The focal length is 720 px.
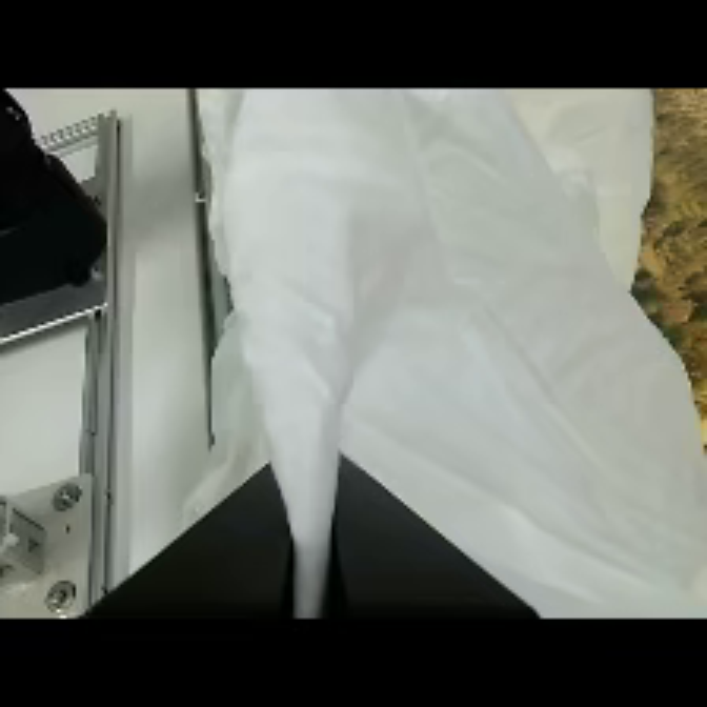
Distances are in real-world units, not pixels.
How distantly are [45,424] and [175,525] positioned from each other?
0.542 feet

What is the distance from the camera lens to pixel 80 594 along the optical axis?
19.56 inches

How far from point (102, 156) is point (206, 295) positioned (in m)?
0.268

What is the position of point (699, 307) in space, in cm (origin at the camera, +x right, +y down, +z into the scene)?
(26.6, -5.7, 49.2)

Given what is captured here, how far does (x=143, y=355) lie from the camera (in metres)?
0.606

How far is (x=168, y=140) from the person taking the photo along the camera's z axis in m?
0.782

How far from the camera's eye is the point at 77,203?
0.652 m

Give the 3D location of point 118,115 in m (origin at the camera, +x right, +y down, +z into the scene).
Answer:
(-0.220, -0.323, 0.846)

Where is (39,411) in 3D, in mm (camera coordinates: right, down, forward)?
(-222, 17, 602)

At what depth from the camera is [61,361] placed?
629 mm

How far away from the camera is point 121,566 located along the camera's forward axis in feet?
1.636

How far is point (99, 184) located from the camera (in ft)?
2.470

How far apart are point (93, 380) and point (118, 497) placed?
0.388ft

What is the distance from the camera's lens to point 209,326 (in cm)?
60.3

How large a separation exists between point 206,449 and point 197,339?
11.1 cm

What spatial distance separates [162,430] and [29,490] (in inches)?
4.40

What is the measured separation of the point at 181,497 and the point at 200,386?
0.314ft

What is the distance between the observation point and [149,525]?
50.8 cm
